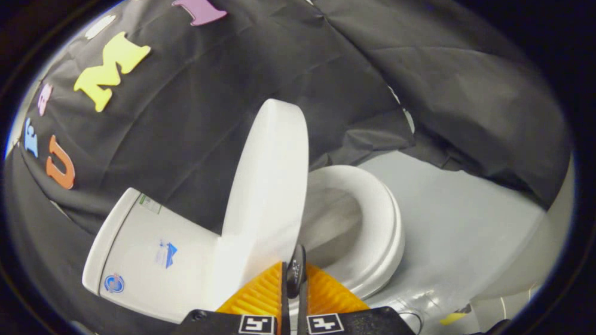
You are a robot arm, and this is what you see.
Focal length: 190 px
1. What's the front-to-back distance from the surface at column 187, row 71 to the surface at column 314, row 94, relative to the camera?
16.9 cm
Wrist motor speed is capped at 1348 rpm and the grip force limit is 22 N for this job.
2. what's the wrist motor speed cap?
The wrist motor speed is capped at 1348 rpm.
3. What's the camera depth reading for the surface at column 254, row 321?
5.4 cm
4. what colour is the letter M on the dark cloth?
The M is yellow.
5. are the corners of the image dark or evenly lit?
The corners are dark, with a round fisheye-style vignette.
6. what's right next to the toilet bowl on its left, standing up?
the raised toilet lid
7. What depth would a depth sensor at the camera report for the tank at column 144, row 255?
27.6 cm
